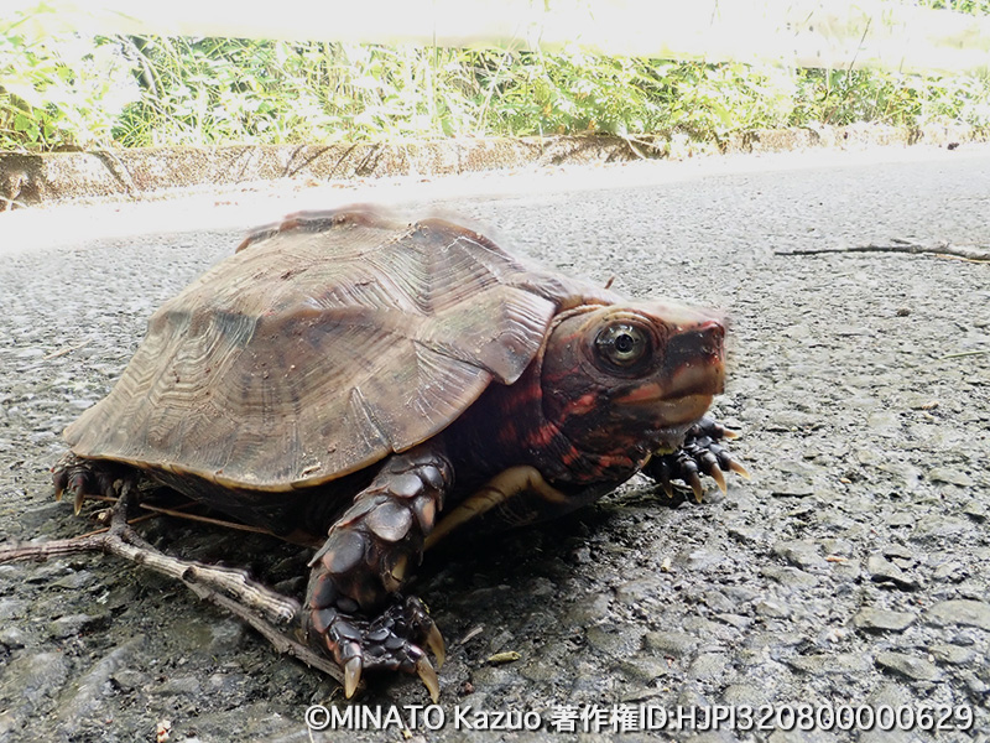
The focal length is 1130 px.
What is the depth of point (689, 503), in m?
0.27
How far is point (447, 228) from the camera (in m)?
0.28
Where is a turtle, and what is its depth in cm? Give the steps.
Position in the image: (399, 408)
Opposite edges: (67, 427), (720, 383)
Apparent span = sqrt((720 - 67)^2 + (427 - 383)^2) = 654 px
Actual span ≈ 13.8 cm
Depth = focal length * actual span / apparent span = 1130 * 13.8 / 654 = 23.8 cm
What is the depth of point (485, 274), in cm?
26.2
